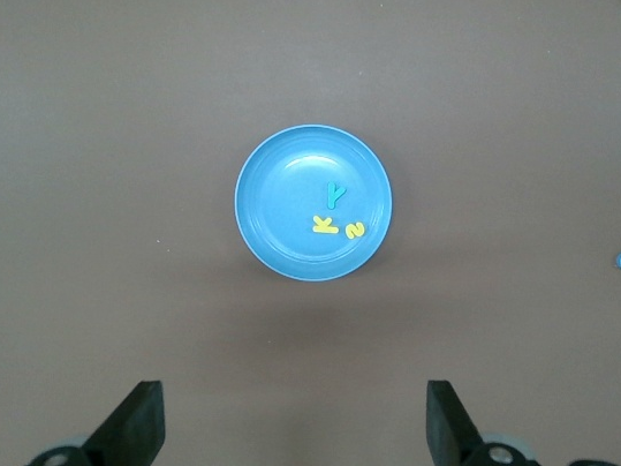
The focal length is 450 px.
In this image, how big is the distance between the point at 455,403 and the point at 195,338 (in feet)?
1.772

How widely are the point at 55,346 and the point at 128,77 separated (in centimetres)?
38.3

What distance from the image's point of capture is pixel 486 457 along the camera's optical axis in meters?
0.104

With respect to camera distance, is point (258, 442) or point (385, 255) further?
point (258, 442)

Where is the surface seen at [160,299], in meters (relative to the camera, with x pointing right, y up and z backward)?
(-0.204, -0.090, -0.616)

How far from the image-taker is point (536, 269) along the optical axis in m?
0.587

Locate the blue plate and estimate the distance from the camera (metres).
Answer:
(288, 182), 0.573 metres

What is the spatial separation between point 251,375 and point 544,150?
19.46 inches

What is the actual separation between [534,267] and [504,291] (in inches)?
2.00

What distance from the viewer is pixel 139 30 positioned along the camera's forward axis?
55.6 cm

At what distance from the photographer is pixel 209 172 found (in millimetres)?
583

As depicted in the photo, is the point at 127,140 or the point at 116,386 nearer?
the point at 127,140

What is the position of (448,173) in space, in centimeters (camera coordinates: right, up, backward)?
(17.9, 7.7, -57.0)

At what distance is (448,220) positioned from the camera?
581 mm

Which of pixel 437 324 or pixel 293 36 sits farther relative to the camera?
pixel 437 324

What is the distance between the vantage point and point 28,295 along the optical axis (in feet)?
2.046

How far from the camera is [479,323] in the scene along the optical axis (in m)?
0.604

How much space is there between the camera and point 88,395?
0.646 meters
